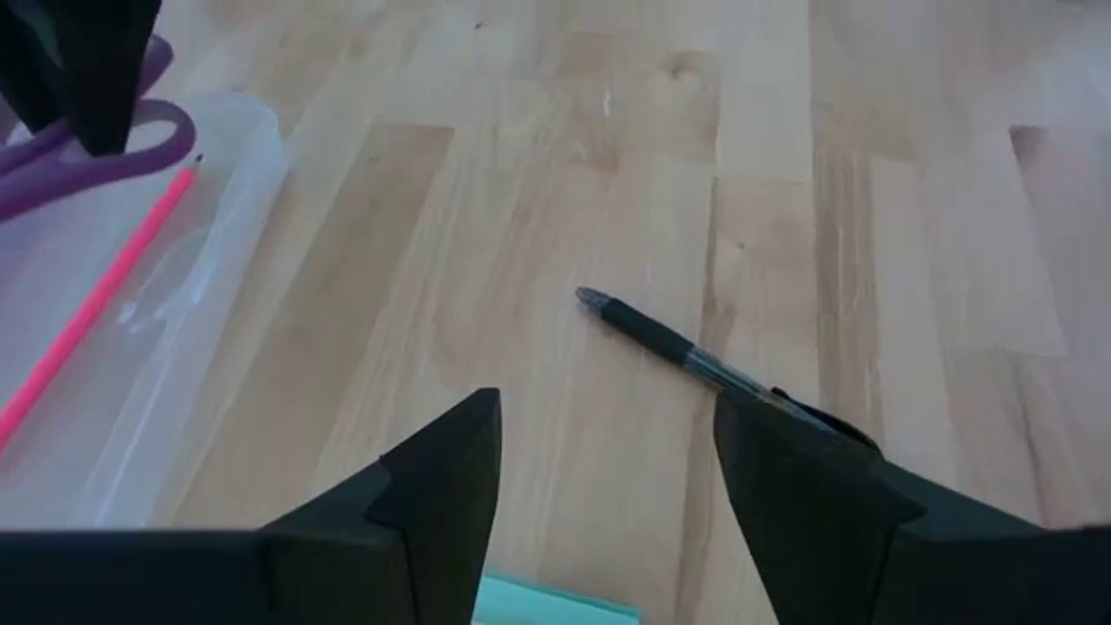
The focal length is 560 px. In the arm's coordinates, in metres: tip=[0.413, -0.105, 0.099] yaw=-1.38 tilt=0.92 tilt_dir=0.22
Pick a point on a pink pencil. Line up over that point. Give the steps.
Pink pencil: pixel (94, 304)
Spot straight below the gripper: (601, 531)
Error right in the picture ≈ -0.226 m
Error up in the picture ≈ 0.099 m
Picture right, in the arm's axes = (cos(yaw), sin(yaw)) = (cos(-1.38), sin(-1.38)) = (0.190, -0.982)
Picture up, in the arm's axes = (-sin(yaw), cos(yaw)) = (0.982, 0.190)
Move = error right * picture right + error up * picture up = -0.226 * (0.190, -0.982) + 0.099 * (0.982, 0.190) = (0.054, 0.241) m
New position = tip + move = (0.413, -0.105) + (0.054, 0.241) = (0.467, 0.136) m
Length of the move = sqrt(0.054^2 + 0.241^2) = 0.247 m
Lined up to begin with (within 0.02 m)? 0.247 >= 0.02, so no
